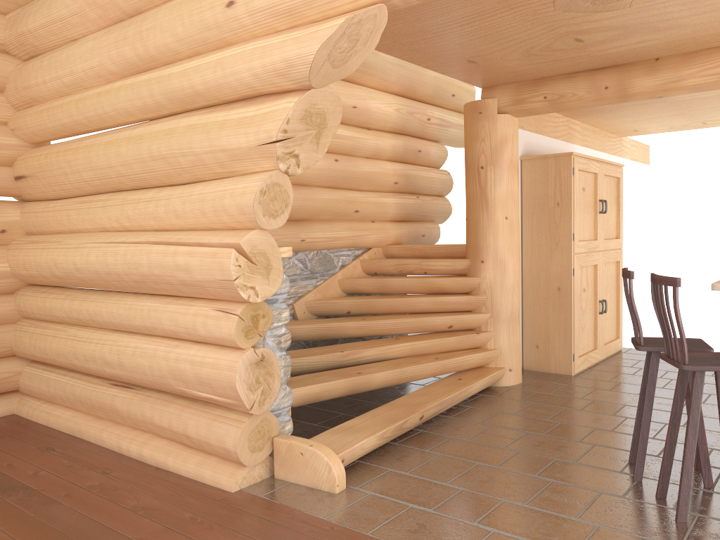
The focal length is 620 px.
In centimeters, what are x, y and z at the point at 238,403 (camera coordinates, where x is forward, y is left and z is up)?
(385, 75, -83)

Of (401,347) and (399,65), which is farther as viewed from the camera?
(399,65)

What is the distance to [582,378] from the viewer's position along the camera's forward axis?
6618 millimetres

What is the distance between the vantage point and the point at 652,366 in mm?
3883

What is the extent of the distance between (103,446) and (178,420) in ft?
3.09

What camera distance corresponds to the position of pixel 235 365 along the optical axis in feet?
12.4

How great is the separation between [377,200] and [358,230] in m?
0.46

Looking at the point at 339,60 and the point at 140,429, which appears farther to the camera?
the point at 140,429

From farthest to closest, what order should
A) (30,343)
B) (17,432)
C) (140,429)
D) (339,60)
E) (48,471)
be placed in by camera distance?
1. (30,343)
2. (17,432)
3. (140,429)
4. (48,471)
5. (339,60)

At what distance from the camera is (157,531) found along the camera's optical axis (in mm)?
3376

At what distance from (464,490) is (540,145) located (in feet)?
15.8

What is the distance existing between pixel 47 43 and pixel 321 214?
110 inches

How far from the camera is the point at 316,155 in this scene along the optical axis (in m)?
3.93

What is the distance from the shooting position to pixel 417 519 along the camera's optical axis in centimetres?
344

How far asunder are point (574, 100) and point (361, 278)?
270cm

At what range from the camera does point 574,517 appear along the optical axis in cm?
344

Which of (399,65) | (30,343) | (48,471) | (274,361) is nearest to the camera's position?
(274,361)

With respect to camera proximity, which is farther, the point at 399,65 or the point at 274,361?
the point at 399,65

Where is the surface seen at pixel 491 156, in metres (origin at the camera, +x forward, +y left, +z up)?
(6.29, -1.33, 1.15)

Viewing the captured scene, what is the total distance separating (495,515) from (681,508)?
38.7 inches

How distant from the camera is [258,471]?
13.2 ft

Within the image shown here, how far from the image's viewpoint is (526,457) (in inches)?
172

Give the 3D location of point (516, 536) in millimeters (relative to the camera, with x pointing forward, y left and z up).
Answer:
(3236, -812, -1381)
